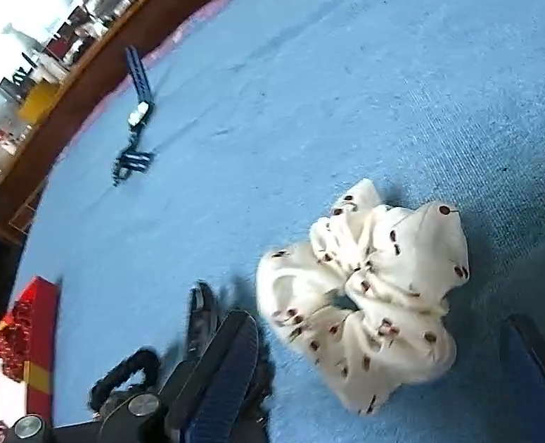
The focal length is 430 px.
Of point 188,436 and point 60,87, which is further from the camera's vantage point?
point 60,87

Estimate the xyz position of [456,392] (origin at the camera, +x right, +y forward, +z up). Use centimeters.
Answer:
(6.3, 13.7, -6.3)

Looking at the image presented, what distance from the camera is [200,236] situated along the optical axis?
30.4 centimetres

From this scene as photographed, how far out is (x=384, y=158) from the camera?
0.219 metres

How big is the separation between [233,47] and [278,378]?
1.242 feet

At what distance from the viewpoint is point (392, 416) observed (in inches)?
5.90

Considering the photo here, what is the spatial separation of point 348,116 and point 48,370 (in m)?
0.380

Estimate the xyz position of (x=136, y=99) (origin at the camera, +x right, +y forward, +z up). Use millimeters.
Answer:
(-212, 612, 176)

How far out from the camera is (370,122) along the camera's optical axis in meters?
0.239

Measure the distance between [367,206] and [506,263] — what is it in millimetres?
59

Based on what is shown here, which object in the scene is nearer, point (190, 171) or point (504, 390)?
point (504, 390)

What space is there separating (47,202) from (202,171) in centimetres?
52.8

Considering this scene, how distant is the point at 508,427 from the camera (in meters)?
0.118

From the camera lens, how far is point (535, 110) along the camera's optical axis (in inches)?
6.54

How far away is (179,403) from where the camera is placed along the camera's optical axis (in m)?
0.083

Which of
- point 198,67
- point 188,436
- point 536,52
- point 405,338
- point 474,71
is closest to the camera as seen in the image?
point 188,436

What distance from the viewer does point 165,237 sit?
1.114 feet
